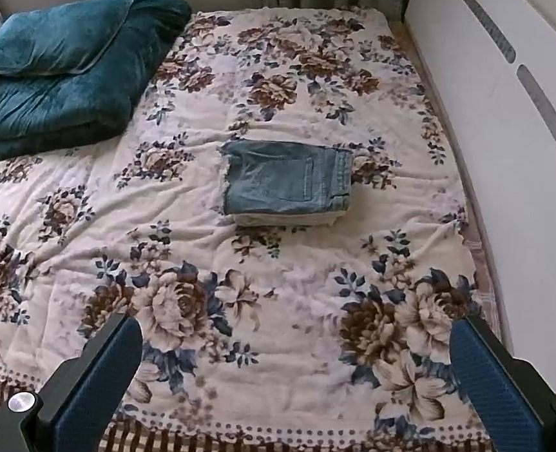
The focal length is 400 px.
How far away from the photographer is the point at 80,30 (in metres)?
1.358

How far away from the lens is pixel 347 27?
5.406 ft

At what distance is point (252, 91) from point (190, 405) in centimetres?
106.5

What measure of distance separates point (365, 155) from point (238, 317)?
2.050ft

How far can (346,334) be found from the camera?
868mm

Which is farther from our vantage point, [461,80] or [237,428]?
[461,80]

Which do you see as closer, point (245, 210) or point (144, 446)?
point (144, 446)

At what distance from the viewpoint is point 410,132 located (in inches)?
48.44

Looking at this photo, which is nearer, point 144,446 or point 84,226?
point 144,446

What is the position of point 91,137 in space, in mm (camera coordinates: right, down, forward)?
(-661, -309, 1260)

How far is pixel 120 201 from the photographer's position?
110.7 centimetres

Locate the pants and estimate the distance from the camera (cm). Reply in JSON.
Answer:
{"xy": [288, 178], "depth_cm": 106.7}

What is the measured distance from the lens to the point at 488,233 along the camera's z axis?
0.945 m

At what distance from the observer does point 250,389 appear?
0.807 m

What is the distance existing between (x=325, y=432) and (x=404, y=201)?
65.1 centimetres

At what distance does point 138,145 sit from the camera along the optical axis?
124.6 centimetres

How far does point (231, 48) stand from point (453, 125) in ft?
3.184

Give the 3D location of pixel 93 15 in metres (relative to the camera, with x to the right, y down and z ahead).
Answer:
(-0.807, -0.900, 1.402)
